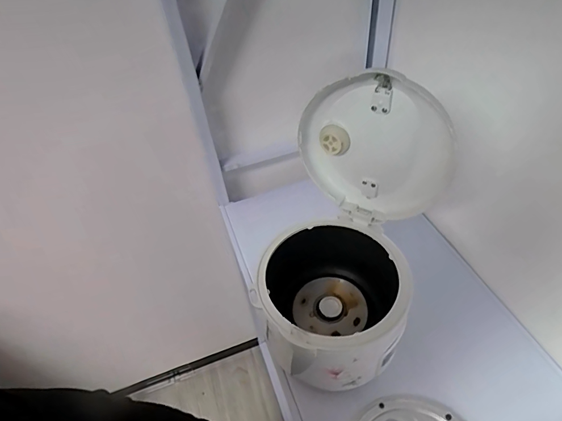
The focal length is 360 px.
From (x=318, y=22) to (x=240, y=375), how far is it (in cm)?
138.6

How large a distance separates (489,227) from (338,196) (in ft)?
0.974

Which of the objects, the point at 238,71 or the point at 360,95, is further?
the point at 238,71

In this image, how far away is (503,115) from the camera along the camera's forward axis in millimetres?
568

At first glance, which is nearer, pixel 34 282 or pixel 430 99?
pixel 430 99

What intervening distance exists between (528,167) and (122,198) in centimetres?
65.4

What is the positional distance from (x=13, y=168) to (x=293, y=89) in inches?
21.40

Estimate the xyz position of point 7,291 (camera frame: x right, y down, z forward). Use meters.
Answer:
(-0.557, 0.166, 0.742)

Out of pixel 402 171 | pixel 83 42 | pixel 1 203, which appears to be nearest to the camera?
pixel 83 42

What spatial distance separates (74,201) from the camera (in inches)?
22.44

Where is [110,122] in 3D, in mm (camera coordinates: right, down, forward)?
(-175, -91, 374)

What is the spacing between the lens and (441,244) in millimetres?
631

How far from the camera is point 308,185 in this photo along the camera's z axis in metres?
0.932

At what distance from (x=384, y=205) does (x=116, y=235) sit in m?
0.479

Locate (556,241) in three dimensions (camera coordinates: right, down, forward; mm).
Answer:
(445, 50, 589)

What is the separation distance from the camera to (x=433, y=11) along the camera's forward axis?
65.4 centimetres

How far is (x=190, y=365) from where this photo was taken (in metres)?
1.544

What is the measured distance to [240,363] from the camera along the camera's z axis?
160.7cm

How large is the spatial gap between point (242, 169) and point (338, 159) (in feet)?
1.321

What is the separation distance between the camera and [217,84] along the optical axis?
683 mm

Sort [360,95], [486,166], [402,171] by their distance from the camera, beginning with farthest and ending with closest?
[486,166]
[402,171]
[360,95]

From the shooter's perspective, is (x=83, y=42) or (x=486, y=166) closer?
(x=83, y=42)

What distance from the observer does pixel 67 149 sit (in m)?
0.438
